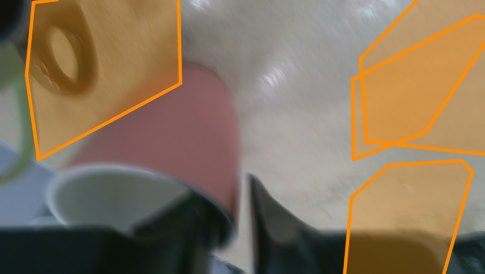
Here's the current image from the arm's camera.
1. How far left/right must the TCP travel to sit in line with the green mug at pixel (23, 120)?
Around 135 mm left.
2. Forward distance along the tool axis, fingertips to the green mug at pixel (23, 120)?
33 mm.
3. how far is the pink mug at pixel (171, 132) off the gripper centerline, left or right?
It's 23 mm left.
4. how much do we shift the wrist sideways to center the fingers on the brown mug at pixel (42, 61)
It's 68 mm left.
